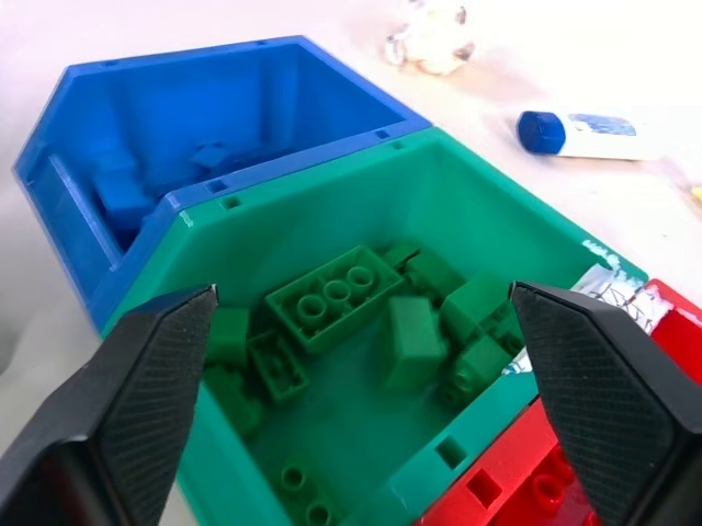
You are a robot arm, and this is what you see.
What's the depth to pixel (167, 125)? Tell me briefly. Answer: Measured from the camera, pixel (167, 125) is 9.4 inches away.
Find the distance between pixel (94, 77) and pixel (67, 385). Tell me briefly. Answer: Measured in 3D, the distance from pixel (94, 77) to pixel (67, 385) is 7.6 inches.
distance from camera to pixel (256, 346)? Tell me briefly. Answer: The distance from the camera to pixel (256, 346) is 7.2 inches.
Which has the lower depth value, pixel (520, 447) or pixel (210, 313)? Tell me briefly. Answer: Pixel (520, 447) and pixel (210, 313) differ in depth, and the closer of them is pixel (210, 313).
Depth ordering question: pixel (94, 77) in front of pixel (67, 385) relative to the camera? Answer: no
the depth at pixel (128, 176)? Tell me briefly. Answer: Pixel (128, 176) is at a depth of 8.9 inches.
